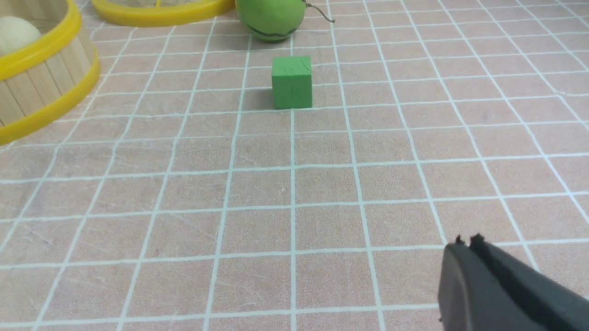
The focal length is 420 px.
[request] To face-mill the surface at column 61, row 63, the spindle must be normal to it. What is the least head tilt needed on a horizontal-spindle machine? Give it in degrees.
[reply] 3
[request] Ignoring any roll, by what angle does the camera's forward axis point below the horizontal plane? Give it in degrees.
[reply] 42
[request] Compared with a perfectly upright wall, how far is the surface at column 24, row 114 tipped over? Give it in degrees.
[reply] 4
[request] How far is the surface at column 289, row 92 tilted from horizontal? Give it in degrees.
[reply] 90
